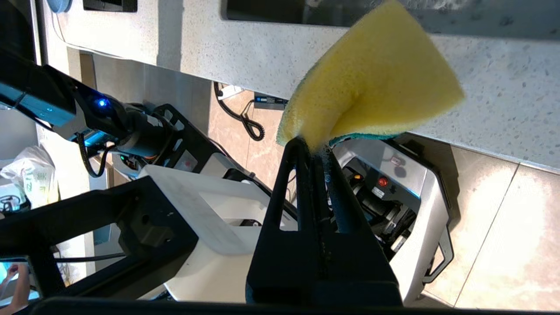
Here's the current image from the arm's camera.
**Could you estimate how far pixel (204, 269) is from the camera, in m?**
0.229 m

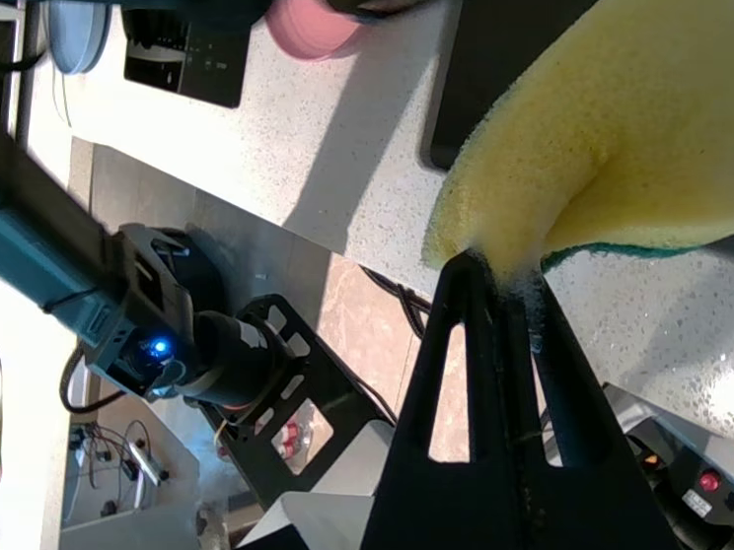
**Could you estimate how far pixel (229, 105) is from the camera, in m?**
0.747 m

